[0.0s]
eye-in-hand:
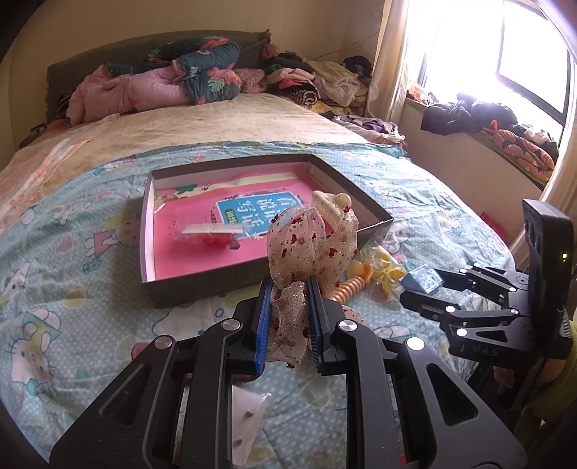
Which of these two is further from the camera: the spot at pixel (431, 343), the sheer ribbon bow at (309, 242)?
spot at pixel (431, 343)
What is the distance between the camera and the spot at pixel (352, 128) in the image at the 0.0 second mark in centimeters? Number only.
138.8
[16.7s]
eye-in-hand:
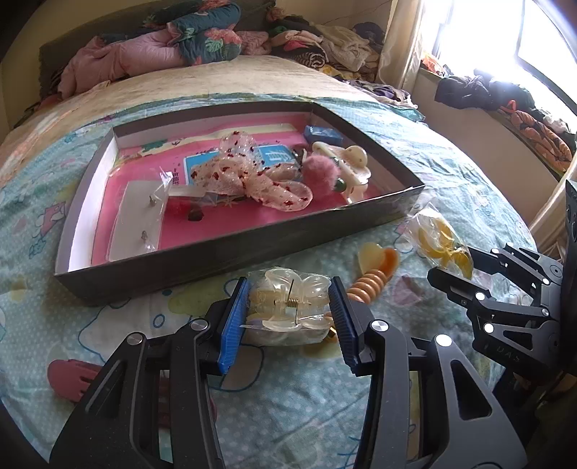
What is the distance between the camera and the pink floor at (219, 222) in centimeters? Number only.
16.6
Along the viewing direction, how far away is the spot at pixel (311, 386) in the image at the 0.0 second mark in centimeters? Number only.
14.8
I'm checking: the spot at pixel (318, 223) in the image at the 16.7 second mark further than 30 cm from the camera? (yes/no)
No
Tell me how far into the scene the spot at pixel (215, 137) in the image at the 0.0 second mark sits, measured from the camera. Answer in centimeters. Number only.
54.6
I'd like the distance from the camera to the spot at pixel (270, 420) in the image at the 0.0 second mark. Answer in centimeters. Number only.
12.2
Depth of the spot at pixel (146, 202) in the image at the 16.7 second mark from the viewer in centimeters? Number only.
13.4
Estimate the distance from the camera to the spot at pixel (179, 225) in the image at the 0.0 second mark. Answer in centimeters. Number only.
26.4
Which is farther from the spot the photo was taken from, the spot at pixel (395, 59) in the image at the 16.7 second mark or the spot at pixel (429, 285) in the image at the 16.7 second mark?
spot at pixel (395, 59) in the image at the 16.7 second mark
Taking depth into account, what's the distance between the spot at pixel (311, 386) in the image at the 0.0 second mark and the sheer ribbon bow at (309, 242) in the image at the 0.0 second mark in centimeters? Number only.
12.4
